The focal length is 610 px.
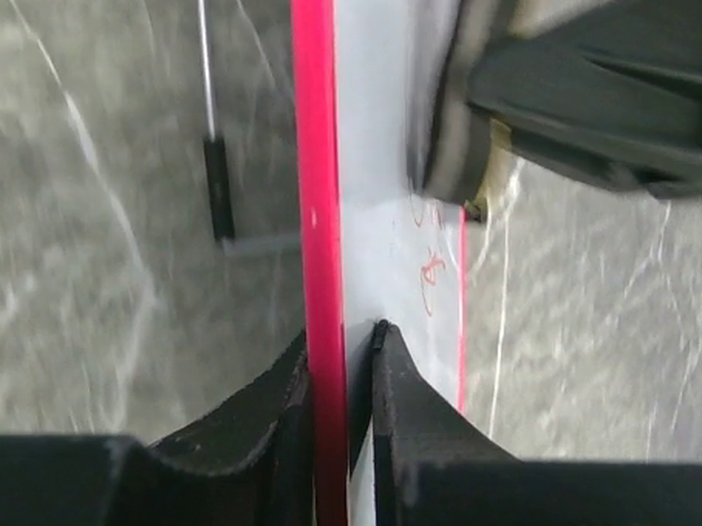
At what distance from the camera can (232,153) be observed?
30.6 centimetres

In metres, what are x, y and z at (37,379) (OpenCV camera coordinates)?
(-0.134, 0.050, 0.262)

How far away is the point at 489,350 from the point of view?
0.42 metres

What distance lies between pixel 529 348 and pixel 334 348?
0.37 meters

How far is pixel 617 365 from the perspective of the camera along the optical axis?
1.712 ft

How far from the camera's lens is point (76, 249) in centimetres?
26.8

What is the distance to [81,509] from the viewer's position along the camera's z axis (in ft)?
0.11

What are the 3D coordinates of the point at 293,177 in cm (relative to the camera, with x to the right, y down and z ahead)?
(-3.1, -4.6, 32.7)

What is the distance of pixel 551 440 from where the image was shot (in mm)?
473

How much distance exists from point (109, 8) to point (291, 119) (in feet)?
0.33

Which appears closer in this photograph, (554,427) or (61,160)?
(61,160)

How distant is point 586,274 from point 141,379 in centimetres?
35.6

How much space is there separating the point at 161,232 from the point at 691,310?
53.5 cm

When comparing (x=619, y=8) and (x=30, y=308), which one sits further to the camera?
(x=30, y=308)

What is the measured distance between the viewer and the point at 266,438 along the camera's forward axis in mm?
80

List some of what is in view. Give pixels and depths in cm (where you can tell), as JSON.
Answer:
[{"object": "whiteboard", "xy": [320, 122], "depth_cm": 9.9}, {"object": "eraser", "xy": [453, 147], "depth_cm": 17.3}, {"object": "marbled table", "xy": [37, 200], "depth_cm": 25.8}, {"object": "wire stand", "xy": [211, 122]}]

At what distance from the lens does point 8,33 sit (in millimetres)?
248

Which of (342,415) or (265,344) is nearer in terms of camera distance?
(342,415)
